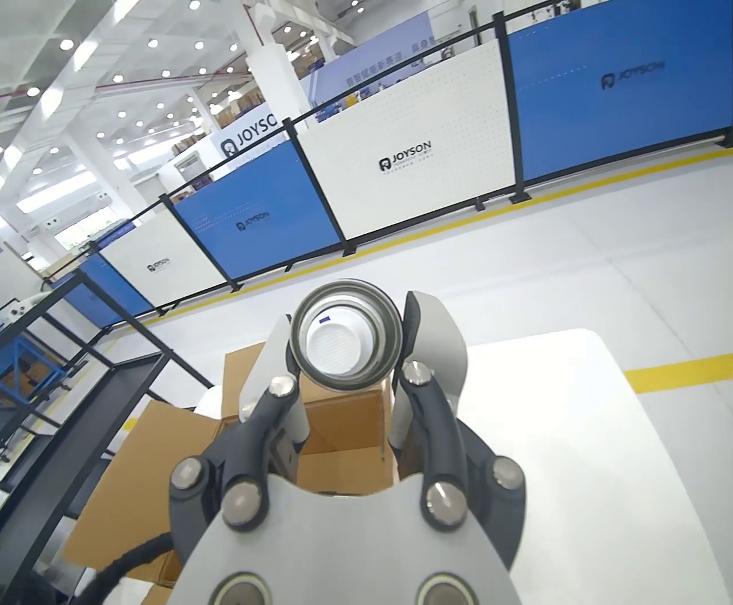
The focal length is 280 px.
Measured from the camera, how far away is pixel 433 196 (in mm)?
2231

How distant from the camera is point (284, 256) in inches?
111.89

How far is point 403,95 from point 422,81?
0.503 feet

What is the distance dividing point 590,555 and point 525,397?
8.13 inches

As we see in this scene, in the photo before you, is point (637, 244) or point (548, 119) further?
point (548, 119)

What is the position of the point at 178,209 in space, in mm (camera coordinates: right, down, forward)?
(-1775, -956, 2647)

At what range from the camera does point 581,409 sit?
40.2 cm

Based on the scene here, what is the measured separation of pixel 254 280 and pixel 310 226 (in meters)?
0.965

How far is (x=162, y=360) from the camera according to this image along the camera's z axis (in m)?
0.887

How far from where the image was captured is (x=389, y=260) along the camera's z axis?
222.1 cm

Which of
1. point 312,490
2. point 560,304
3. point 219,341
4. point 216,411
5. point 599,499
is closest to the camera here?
point 599,499

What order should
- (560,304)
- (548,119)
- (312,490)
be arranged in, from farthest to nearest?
(548,119) > (560,304) > (312,490)

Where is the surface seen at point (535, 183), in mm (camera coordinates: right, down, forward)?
(1365, -953, 2036)

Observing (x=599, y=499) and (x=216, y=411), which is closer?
(x=599, y=499)

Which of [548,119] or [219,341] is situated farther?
[219,341]

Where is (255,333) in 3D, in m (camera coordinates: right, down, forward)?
(-0.833, 0.224, 2.224)

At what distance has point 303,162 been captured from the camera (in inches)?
87.71

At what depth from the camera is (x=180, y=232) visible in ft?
9.014

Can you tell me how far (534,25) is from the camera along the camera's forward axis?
1419 millimetres

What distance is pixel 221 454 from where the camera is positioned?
0.078 meters

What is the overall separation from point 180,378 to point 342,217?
1.862 meters

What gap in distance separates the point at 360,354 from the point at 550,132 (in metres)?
2.466

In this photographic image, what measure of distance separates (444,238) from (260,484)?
2255 millimetres
